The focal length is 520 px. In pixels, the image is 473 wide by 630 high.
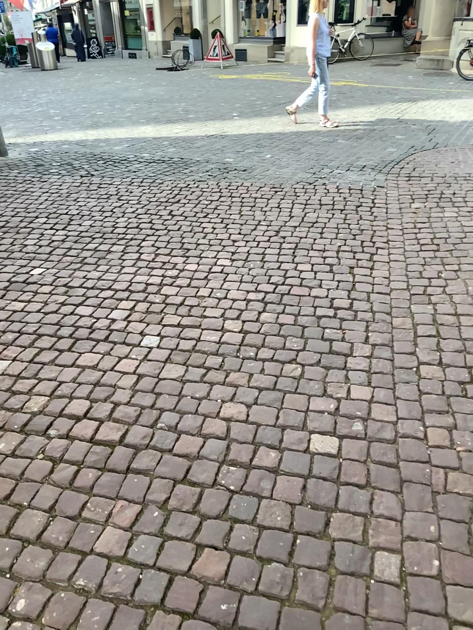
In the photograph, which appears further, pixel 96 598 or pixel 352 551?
pixel 352 551

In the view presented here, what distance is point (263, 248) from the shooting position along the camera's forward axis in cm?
369

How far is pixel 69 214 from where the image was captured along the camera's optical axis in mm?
4430

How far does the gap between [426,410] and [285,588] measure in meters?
0.97

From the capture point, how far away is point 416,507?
1.71 metres

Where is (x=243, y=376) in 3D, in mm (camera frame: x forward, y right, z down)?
(2381, 39, 314)

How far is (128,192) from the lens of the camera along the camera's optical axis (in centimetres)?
494

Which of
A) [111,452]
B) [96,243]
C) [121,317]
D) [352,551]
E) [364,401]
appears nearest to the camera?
[352,551]

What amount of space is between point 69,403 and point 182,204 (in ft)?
8.96

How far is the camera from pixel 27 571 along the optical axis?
61.7 inches

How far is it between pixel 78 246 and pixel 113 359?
158cm

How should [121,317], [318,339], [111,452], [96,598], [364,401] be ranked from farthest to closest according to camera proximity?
[121,317] → [318,339] → [364,401] → [111,452] → [96,598]

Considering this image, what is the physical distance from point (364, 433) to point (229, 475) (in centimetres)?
56

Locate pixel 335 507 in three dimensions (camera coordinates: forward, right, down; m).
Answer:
(1.73, 0.33, 0.66)

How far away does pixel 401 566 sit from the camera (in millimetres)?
1537

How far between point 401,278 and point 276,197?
188 cm

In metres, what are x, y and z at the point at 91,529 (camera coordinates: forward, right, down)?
(1.68, -0.47, 0.72)

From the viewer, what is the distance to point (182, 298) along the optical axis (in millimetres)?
3064

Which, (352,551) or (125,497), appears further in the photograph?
(125,497)

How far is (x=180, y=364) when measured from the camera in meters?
2.47

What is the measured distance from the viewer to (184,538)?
164 centimetres

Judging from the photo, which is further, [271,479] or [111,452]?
[111,452]

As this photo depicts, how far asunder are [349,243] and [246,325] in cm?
134
